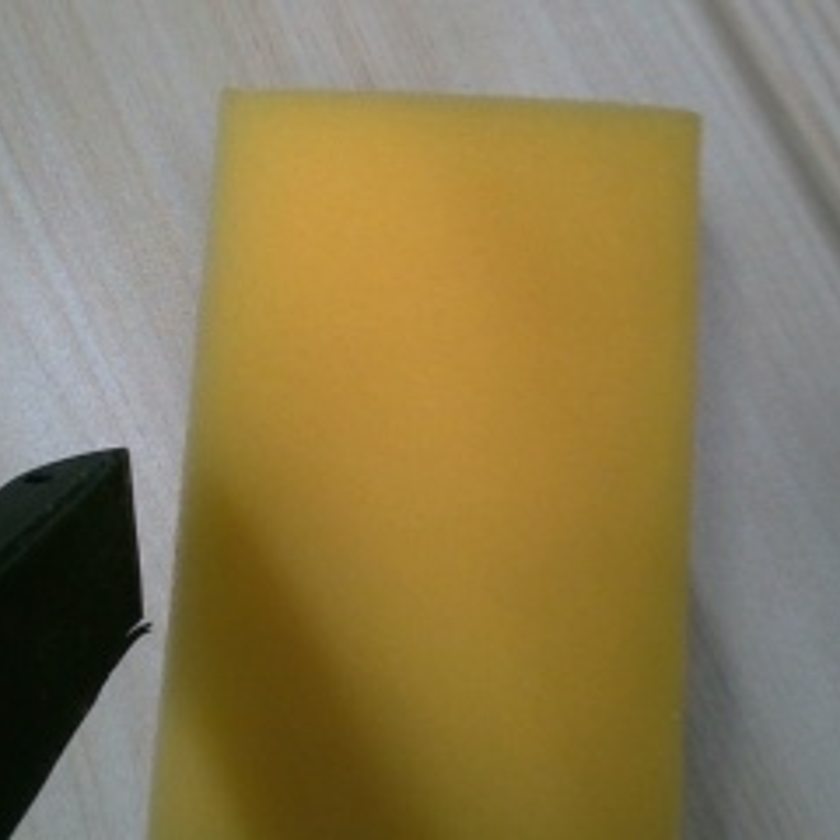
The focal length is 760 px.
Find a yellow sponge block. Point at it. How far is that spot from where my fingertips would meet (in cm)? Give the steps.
Where the fingertips would meet: pixel (479, 463), depth ≈ 11.2 cm
Yellow sponge block: pixel (439, 474), depth ≈ 10.3 cm
Ahead = object depth − fingertip depth = 10.3 − 11.2 = -0.9 cm
Right of the fingertips ≈ -0.6 cm
Down from the fingertips ≈ 0.1 cm
Total distance = √(ahead² + right² + down²) = √((-0.9)² + (-0.6)² + 0.1²) = 1.1 cm
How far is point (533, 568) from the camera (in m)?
0.10
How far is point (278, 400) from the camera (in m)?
0.10
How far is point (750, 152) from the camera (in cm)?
13.9
